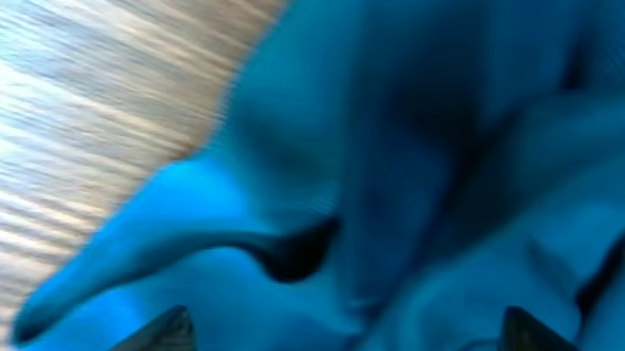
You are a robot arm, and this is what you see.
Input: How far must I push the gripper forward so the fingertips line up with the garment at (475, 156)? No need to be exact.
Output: 6 cm.
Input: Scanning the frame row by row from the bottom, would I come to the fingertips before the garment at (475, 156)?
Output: Yes.
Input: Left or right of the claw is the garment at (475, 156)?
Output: Right.
